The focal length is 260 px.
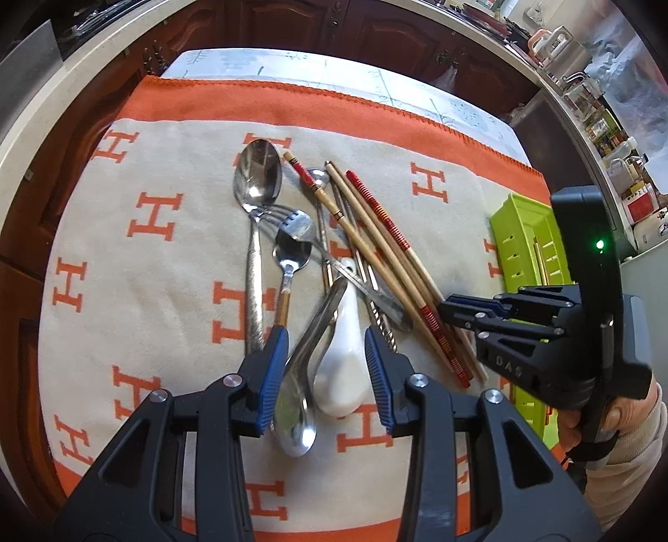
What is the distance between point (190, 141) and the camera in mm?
207

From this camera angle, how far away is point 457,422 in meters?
0.063

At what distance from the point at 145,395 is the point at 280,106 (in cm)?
30.2

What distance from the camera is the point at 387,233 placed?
21.7 cm

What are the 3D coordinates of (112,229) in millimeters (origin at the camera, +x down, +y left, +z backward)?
(-28, 185, -163)

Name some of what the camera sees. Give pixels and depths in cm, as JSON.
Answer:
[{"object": "steel soup spoon", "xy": [297, 409], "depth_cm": 14.3}, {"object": "white ceramic spoon", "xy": [345, 375], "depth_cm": 15.9}, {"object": "small ladle-like spoon", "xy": [320, 177], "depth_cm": 21.8}, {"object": "large steel spoon", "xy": [257, 175], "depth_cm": 19.2}, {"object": "fork", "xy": [292, 221], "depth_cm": 18.7}, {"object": "smaller spoon", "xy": [292, 254], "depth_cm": 19.1}]

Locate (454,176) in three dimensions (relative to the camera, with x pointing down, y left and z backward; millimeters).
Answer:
(-101, -151, -267)

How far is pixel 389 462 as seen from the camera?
0.154m

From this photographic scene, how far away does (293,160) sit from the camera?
0.211m

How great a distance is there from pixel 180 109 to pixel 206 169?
0.105m

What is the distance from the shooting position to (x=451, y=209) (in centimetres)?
24.8

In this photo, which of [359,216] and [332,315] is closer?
[332,315]

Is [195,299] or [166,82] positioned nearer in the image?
[195,299]

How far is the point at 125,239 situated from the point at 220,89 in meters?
0.204

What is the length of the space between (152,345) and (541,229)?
0.455 meters

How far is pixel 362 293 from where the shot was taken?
0.197 meters

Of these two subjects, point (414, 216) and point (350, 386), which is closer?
point (350, 386)

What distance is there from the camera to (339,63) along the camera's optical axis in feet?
1.038
